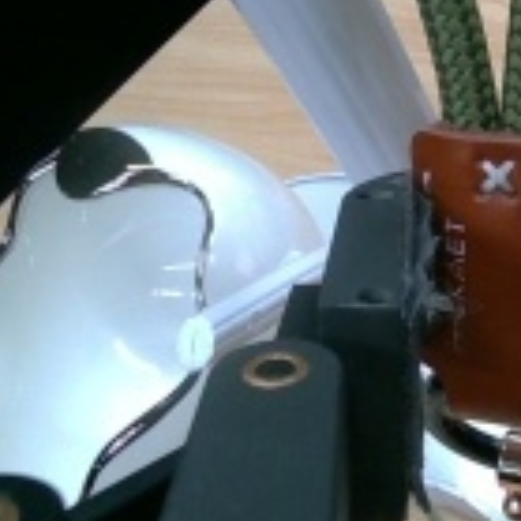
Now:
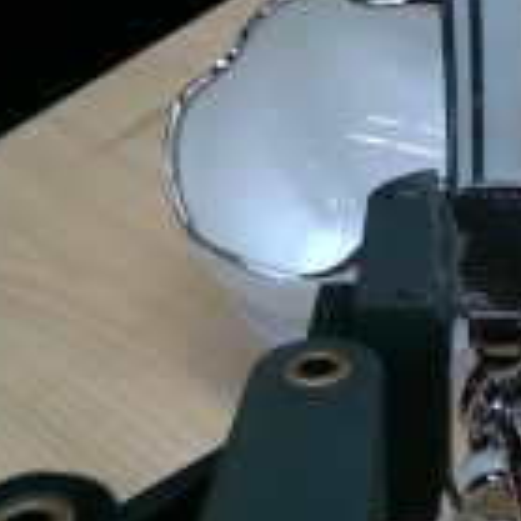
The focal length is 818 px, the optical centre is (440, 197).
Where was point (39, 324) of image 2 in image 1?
out of view
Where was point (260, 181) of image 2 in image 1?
[83, 350]
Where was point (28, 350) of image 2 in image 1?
out of view
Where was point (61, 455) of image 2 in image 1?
out of view
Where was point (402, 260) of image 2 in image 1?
on the gripper
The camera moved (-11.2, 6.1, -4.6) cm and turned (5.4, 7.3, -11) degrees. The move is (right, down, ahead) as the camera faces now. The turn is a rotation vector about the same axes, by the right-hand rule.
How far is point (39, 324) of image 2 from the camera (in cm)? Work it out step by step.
Match in image 1: out of view, so can't triangulate
Depth ≈ 34.8 cm
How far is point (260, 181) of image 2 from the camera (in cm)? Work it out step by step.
Match in image 1: (83, 350)
Lens distortion: small
With the camera's turn undone = (83, 350) rotated by (-5.4, -7.3, 11) degrees = (-90, 356)
Disparity in x = -90 - 260 = -350 px
Pixels from centre = -90 - 440 = -530 px
Depth = (focal length × move right - pixels from centre × move ahead) / disparity = (818 × (-11.2) - (-530) × (-4.6)) / (-350) = (-9161.6 - 2438) / (-350) = -11599.6 / (-350) = 33.1 cm
